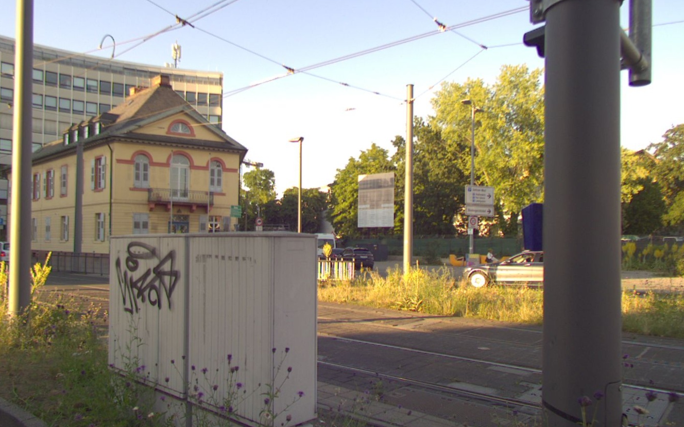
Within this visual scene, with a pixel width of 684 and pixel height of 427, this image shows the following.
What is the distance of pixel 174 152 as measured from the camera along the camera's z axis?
37.6 meters

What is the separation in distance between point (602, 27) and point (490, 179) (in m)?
57.9

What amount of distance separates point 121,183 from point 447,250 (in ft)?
103

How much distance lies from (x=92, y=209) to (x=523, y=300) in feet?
109

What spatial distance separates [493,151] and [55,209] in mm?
43061

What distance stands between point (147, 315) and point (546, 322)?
25.5ft

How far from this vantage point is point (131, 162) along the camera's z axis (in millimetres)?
35924

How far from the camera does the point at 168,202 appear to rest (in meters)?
37.3

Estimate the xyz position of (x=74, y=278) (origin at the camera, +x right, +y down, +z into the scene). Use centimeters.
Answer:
(-1174, 274, 2147)

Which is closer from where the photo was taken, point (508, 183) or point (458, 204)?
point (508, 183)

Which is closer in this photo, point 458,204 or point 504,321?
point 504,321

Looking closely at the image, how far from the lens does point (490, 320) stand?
10591mm

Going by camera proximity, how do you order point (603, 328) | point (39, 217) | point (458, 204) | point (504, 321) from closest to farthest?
1. point (603, 328)
2. point (504, 321)
3. point (39, 217)
4. point (458, 204)

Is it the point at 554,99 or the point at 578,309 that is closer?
the point at 554,99

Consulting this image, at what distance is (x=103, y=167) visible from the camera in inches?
1420

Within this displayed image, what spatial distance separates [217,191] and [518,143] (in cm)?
3152

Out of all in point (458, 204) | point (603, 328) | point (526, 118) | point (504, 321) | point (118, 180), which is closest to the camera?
point (603, 328)

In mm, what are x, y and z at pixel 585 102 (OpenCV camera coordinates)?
(887, -395, 1994)

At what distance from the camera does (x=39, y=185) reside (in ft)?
149

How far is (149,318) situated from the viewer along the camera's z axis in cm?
966

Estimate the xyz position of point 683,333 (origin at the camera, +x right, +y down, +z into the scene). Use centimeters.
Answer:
(570, 197, 916)

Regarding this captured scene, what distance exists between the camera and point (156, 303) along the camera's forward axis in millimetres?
12344

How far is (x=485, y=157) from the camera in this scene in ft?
187
